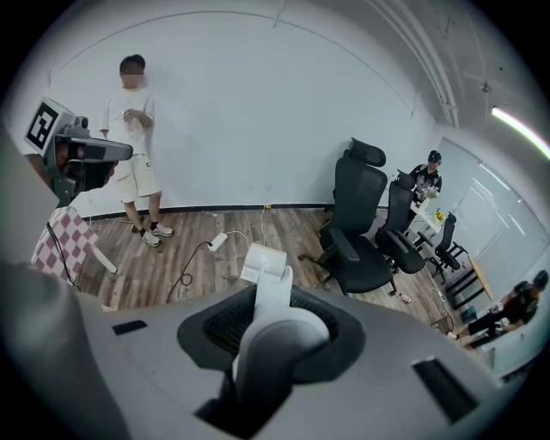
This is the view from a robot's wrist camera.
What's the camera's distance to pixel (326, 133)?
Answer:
1251 millimetres
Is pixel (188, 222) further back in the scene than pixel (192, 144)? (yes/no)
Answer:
Yes
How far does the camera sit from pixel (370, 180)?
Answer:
806 millimetres
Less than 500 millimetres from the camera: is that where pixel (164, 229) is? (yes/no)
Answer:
No
